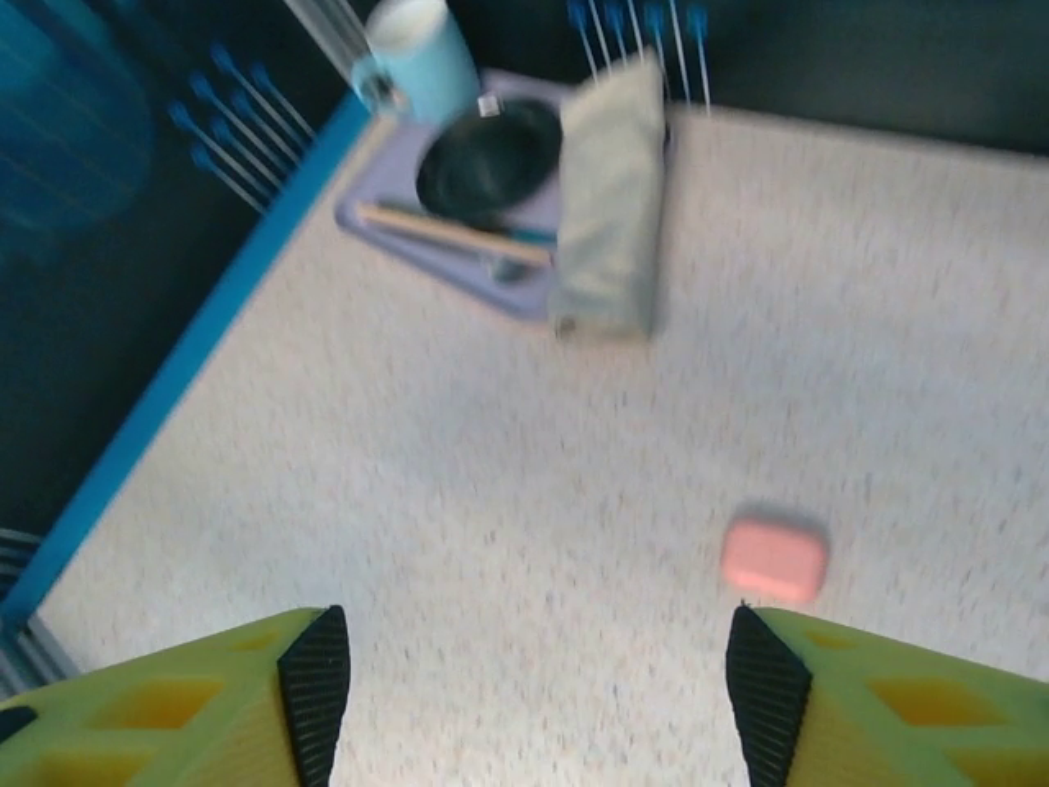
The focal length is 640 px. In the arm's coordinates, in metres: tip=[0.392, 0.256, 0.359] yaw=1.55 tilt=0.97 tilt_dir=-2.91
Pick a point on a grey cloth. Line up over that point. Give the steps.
Grey cloth: at (602, 295)
Going straight down, the gripper lands at: (735, 699)
Offset right in the image ≈ -0.052 m
Offset up in the image ≈ 0.273 m
Image right, in the arm's axes = (cos(yaw), sin(yaw)) = (cos(1.55), sin(1.55)) = (0.021, 1.000)
Image up, in the arm's axes = (-sin(yaw), cos(yaw)) = (-1.000, 0.021)
Move = offset right * image right + offset up * image up = -0.052 * (0.021, 1.000) + 0.273 * (-1.000, 0.021) = (-0.274, -0.046) m
Goal = tip + move = (0.392, 0.256) + (-0.274, -0.046) = (0.118, 0.210) m
Length of the move = sqrt((-0.274)^2 + (-0.046)^2) = 0.278 m
Lined up before moving (within 0.02 m)? 0.278 >= 0.02, so no
